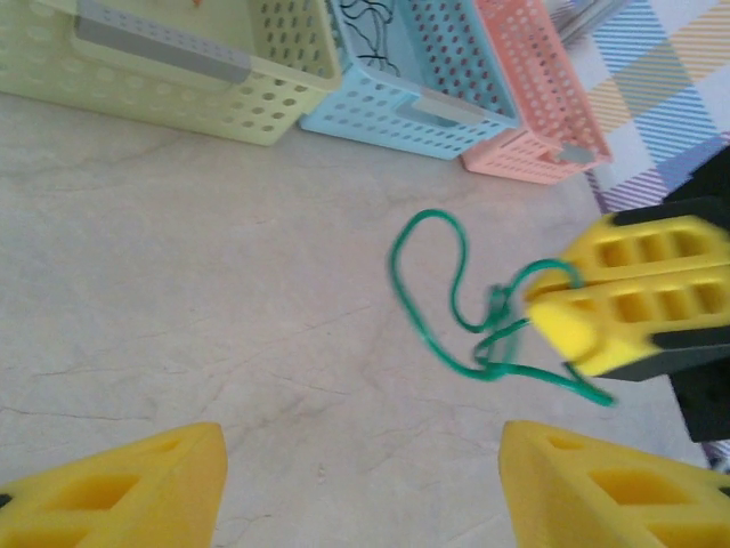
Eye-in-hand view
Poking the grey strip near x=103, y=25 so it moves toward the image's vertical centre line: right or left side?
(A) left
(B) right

(A)

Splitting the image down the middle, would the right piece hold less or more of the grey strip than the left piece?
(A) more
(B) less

(B)

